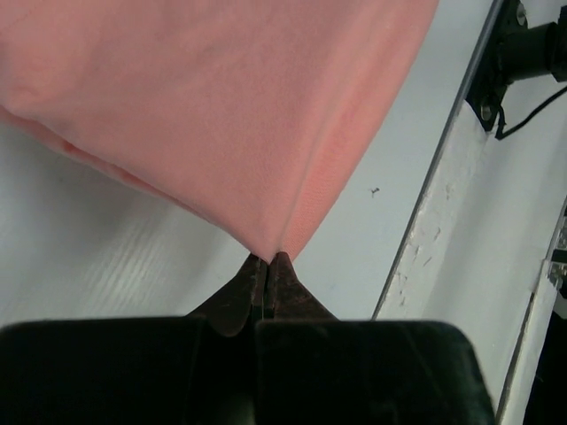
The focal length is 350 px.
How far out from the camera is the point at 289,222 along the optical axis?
0.15 metres

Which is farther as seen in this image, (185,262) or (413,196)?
(413,196)

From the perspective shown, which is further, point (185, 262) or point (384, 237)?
point (384, 237)

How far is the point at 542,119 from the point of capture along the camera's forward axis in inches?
24.74

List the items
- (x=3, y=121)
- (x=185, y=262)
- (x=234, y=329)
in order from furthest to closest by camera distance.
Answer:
1. (x=185, y=262)
2. (x=3, y=121)
3. (x=234, y=329)

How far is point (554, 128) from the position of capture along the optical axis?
670mm

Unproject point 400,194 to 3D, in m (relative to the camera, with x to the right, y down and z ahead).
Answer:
(0.125, -0.025, 0.376)

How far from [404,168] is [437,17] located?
177mm

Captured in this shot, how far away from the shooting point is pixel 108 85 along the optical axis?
0.17 metres

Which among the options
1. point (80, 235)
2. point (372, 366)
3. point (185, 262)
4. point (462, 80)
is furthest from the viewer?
point (462, 80)

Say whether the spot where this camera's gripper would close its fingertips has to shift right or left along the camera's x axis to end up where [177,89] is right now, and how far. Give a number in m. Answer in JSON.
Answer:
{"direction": "left", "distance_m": 0.047}

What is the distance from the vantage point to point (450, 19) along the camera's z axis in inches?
15.88

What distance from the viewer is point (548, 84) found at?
0.63 m

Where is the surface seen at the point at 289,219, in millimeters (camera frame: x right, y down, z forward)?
(1, 1, 148)

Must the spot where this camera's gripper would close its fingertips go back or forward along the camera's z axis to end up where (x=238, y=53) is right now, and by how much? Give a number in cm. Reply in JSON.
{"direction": "forward", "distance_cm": 2.6}

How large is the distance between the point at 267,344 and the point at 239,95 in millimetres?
154

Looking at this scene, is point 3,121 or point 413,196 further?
point 413,196

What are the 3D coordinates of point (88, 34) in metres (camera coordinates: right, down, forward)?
(-0.097, -0.090, 0.168)

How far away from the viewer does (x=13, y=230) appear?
17.4 centimetres

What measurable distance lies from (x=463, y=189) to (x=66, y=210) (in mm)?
448

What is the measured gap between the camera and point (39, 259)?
0.18 meters

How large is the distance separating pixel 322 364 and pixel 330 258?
0.29m

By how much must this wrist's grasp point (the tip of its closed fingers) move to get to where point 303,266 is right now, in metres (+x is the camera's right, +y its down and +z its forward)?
(0.021, 0.026, 0.149)

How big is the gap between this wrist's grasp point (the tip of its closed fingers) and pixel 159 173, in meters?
0.06

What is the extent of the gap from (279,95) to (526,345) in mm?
777

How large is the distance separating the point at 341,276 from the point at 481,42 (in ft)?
1.23

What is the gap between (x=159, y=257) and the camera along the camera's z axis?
222 millimetres
